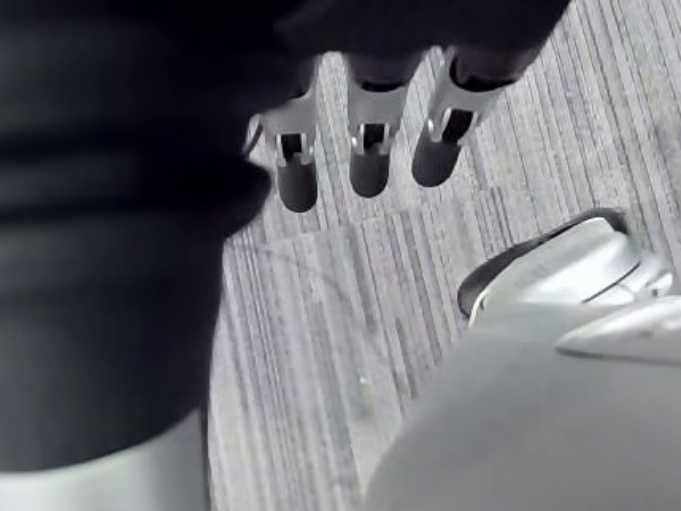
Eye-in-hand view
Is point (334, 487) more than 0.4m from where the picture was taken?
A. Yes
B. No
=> A
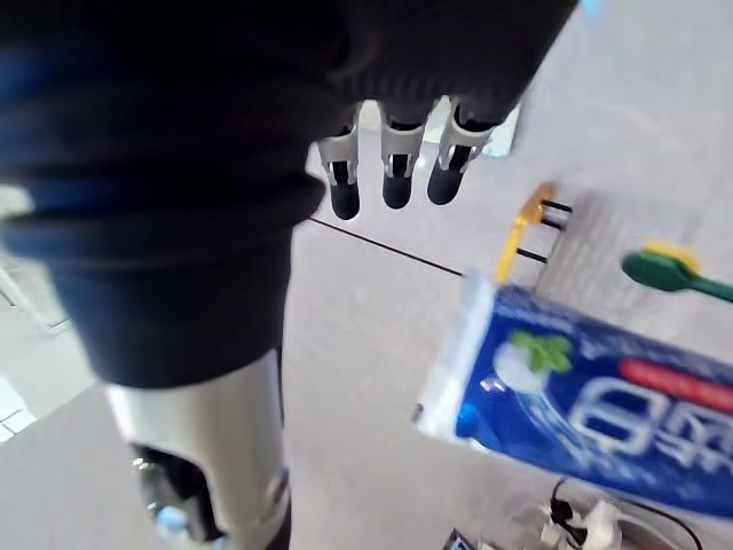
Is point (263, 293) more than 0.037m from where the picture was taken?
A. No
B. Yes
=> B
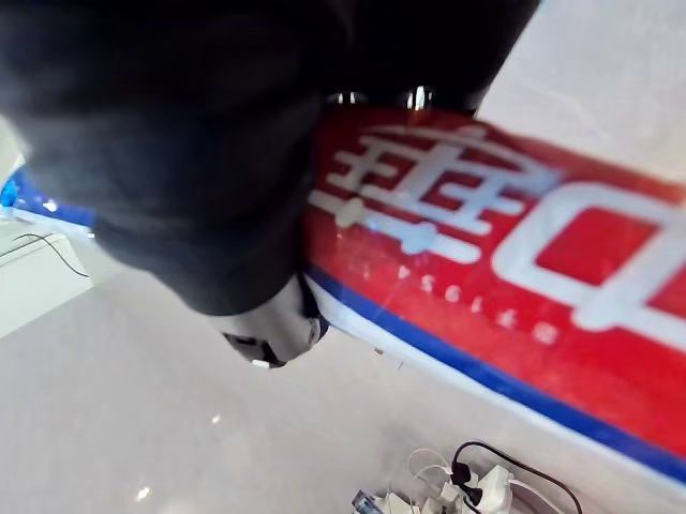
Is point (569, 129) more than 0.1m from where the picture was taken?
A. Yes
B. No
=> A
